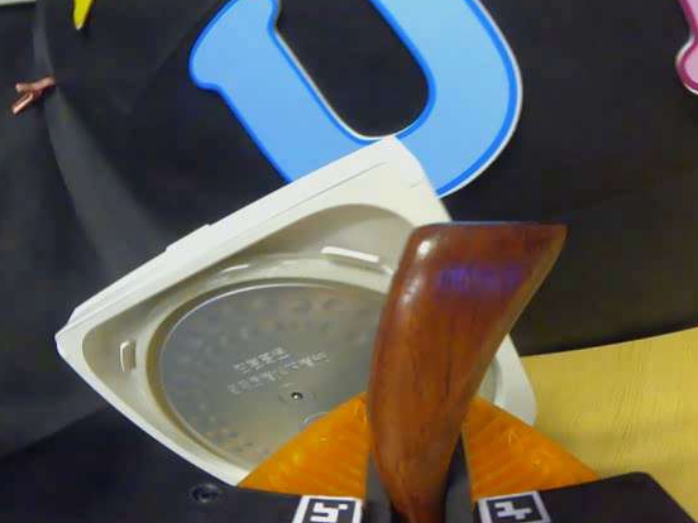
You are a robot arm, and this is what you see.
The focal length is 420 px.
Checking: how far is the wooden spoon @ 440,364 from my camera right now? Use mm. 74 millimeters
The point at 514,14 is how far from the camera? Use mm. 228 millimeters
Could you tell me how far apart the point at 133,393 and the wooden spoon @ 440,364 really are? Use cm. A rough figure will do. 20 centimeters
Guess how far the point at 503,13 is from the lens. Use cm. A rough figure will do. 23 centimeters
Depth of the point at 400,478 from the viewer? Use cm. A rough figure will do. 8 centimeters
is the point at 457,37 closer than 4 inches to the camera no
